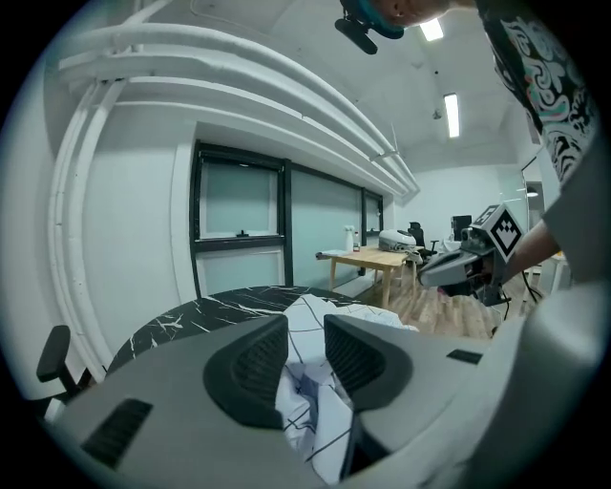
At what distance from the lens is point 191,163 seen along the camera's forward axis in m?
0.81

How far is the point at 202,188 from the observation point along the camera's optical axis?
3.343 ft

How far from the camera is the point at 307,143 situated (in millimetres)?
1267

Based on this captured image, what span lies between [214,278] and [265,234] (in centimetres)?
63.8

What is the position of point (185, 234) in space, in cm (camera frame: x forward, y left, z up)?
(73.2, 71.6, 4.6)

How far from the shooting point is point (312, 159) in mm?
1446

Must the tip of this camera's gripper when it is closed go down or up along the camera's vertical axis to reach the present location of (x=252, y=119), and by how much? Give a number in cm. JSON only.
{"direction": "up", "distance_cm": 103.2}

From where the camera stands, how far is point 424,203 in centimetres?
296.1

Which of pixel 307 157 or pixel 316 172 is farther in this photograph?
pixel 316 172

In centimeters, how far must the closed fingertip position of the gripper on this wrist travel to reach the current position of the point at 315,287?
183.3

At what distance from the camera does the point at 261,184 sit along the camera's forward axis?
134.8cm

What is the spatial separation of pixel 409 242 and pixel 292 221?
49.57 inches

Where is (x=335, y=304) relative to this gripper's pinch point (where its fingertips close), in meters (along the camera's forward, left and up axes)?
(0.392, -0.110, -0.177)

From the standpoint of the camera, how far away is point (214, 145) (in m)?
0.97

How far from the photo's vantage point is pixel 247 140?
1.01 meters

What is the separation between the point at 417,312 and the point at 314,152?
2.11 metres

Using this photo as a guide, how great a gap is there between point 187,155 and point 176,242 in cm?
54.8

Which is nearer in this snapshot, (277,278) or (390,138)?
(277,278)

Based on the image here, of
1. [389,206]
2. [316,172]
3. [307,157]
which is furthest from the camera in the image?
[389,206]

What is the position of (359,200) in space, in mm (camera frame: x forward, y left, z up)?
(2471, -1014, 765)

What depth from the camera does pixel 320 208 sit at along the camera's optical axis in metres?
1.84

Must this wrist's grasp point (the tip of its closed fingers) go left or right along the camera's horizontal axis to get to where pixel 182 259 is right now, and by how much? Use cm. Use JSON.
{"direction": "left", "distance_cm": 74.0}

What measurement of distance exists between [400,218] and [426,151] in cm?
199.2

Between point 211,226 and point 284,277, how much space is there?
0.90m

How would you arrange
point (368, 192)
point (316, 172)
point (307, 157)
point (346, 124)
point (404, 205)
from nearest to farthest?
point (346, 124) < point (307, 157) < point (316, 172) < point (368, 192) < point (404, 205)

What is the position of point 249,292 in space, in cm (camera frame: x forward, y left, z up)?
(61.7, 24.7, -23.3)

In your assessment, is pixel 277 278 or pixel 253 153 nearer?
pixel 253 153
